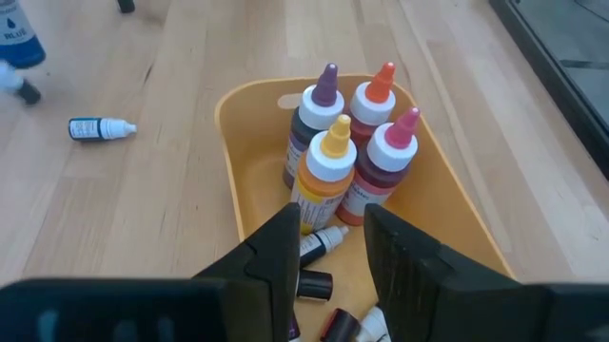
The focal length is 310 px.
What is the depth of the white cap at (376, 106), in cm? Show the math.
Physical span: about 2.5 cm
Edges: (353, 97), (390, 112)
Span in the image = sqrt((390 - 353)^2 + (112 - 97)^2) = 40 px
Depth = focal length * physical span / span in the image = 310 * 2.5 / 40 = 19.4 cm
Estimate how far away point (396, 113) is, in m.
0.231
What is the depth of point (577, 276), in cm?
25.5
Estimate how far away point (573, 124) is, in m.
0.356
